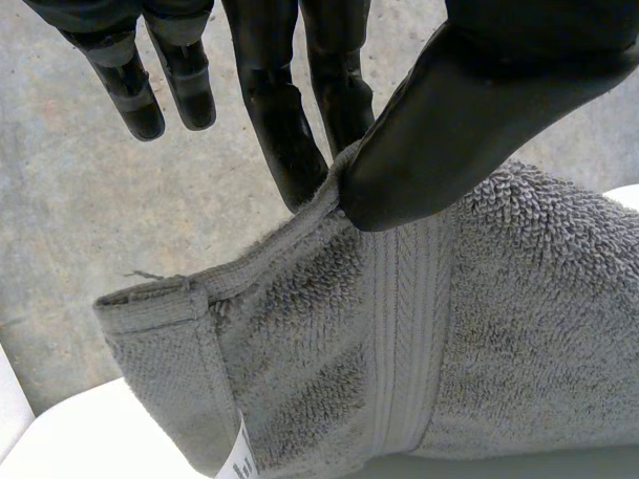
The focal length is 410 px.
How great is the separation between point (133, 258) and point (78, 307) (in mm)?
109

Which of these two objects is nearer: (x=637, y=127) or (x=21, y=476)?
(x=21, y=476)

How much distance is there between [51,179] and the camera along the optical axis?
59.6 cm

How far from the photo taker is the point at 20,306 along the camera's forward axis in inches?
23.50

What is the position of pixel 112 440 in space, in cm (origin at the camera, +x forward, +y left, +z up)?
(48.2, 24.5, -24.0)

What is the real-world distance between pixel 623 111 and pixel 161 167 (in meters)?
0.965

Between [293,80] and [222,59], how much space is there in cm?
11.6

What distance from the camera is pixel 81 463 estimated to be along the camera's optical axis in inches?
17.82

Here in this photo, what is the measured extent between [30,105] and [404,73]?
592mm

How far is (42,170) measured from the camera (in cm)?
59.1

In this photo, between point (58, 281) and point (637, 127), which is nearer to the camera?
point (58, 281)

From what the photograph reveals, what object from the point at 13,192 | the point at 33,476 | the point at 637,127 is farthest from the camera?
the point at 637,127

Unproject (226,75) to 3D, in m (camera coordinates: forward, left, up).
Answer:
(0.653, 0.147, 0.258)

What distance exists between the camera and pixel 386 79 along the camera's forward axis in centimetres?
73.2

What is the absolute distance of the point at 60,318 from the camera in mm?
613

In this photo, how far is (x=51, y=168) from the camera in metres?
0.594

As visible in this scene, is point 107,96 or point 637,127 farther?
point 637,127

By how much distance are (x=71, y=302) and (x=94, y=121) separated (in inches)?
10.74

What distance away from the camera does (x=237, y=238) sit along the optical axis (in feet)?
2.229

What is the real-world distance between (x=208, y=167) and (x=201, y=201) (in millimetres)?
56

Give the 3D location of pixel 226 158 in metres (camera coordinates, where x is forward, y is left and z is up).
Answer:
(0.663, 0.149, 0.129)

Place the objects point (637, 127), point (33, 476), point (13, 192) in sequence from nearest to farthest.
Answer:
point (33, 476), point (13, 192), point (637, 127)

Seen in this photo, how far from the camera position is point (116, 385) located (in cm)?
61.3
